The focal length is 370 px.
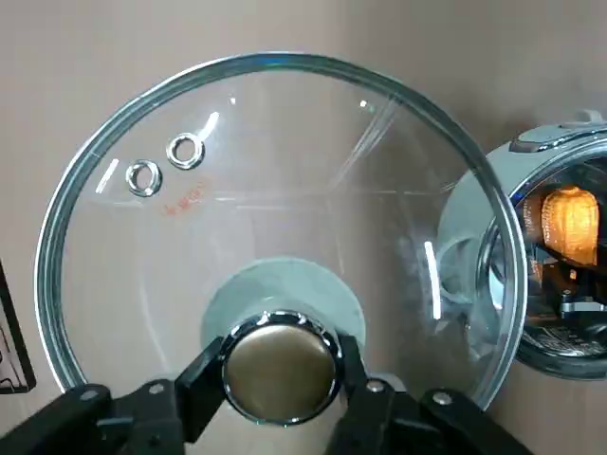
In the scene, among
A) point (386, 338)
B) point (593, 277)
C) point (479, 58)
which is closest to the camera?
point (593, 277)

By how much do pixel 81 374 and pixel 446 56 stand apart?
0.453 m

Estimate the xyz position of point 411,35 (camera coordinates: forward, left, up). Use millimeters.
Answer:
(415, -120, 224)

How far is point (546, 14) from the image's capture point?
1.329 feet

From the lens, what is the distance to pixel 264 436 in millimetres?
443

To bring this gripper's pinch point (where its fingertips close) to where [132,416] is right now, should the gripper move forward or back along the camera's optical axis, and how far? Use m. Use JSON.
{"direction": "back", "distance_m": 0.061}

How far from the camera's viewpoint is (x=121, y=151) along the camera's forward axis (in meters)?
0.186

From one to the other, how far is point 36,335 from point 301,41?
536 mm

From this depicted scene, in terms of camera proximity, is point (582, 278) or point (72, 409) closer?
point (72, 409)

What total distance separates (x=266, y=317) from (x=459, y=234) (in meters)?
0.189

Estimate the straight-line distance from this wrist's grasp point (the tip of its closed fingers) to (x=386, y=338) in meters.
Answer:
0.379

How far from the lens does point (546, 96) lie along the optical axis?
424 millimetres

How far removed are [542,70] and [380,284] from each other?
318 millimetres

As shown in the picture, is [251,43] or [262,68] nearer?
[262,68]

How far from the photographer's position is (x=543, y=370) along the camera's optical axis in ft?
1.203

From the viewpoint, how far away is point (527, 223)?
1.400 feet

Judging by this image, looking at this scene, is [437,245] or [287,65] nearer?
[287,65]

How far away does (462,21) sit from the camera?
41.0cm

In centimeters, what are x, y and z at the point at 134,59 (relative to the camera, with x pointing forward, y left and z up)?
(43.1, 20.2, 20.5)

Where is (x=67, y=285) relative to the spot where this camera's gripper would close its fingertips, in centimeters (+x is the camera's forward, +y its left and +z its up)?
(2.7, 11.1, 2.4)

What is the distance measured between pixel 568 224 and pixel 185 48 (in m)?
0.468

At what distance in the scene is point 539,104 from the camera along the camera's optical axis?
1.398 ft

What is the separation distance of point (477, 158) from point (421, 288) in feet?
0.861

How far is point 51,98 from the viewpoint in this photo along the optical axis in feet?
1.458

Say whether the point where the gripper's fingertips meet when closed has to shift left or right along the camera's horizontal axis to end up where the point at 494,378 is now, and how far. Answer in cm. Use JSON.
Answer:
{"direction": "right", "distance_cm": 10.3}

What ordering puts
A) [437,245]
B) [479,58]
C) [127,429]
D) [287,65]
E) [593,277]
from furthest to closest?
[479,58] > [593,277] > [437,245] > [287,65] > [127,429]

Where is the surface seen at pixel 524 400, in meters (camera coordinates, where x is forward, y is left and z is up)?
(0.516, -0.310, -0.238)
